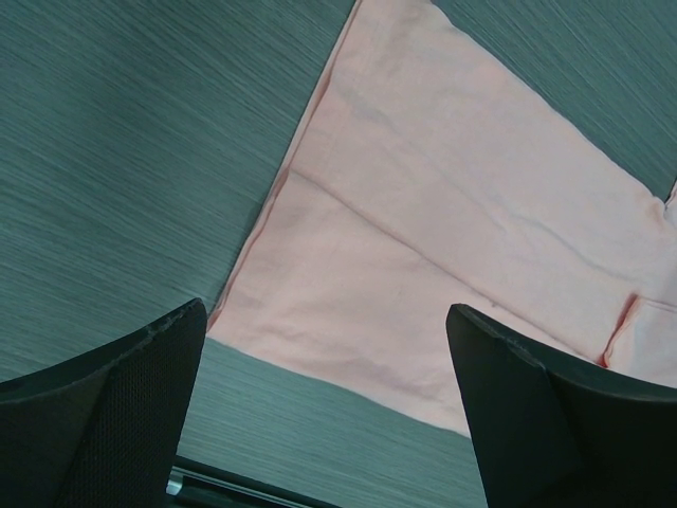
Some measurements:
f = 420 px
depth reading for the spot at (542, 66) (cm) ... 37.6
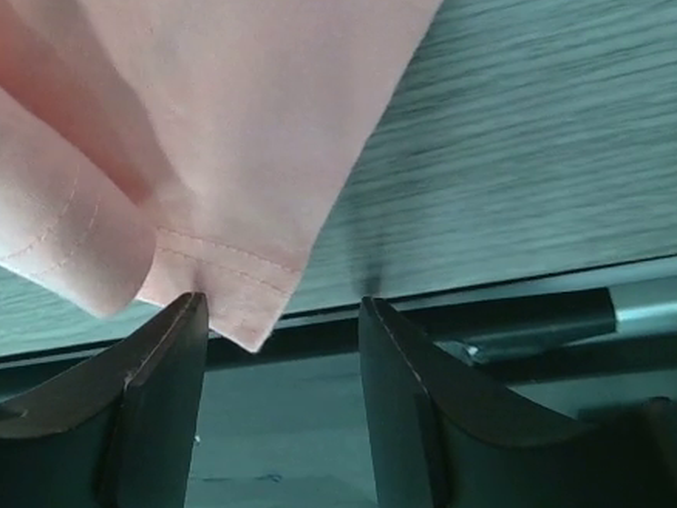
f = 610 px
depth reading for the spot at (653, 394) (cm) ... 16.5
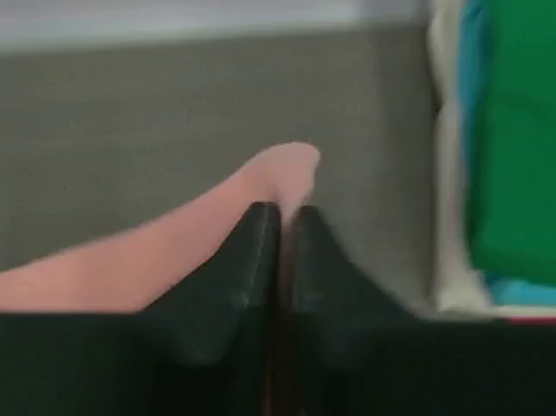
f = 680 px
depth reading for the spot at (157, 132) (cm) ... 43.4
